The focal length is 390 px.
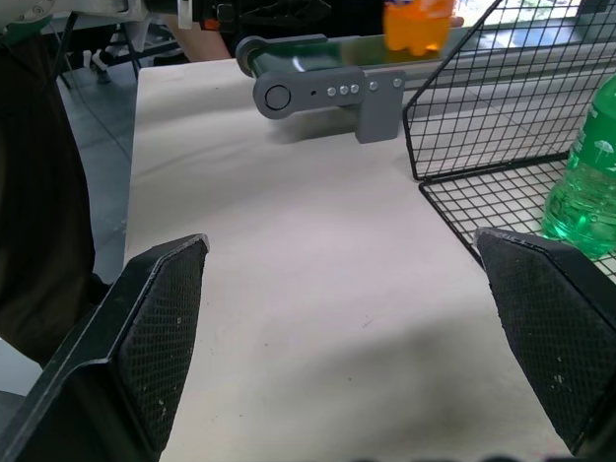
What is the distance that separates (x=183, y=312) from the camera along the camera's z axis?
3.26 inches

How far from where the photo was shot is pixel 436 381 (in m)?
0.193

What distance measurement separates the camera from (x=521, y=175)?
1.095 ft

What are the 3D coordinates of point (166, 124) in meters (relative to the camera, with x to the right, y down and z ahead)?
(-0.154, -0.116, 0.419)

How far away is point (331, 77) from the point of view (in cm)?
31.7

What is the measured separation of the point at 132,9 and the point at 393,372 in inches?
12.55

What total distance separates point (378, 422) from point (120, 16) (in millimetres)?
337

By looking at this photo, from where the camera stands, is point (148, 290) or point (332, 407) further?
point (332, 407)

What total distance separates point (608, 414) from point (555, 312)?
0.67 inches

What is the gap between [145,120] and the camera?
0.430 metres

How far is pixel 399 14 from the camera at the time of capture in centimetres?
33.3

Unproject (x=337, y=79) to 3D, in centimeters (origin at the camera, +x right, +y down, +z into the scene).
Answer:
(2.4, -12.5, 32.0)

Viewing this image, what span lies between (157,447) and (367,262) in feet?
0.660

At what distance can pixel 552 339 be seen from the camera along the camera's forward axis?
0.239 feet

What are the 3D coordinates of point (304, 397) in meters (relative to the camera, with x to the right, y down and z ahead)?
(-0.002, 0.080, 0.188)

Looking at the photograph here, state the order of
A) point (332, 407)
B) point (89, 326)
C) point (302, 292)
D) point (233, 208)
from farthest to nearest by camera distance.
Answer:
point (233, 208) → point (302, 292) → point (332, 407) → point (89, 326)

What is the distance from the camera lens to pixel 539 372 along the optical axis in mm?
78

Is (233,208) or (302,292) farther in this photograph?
(233,208)

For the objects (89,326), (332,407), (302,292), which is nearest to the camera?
(89,326)

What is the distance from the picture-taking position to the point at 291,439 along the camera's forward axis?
6.82 inches

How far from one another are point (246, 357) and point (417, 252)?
5.22 inches

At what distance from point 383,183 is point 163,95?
315mm
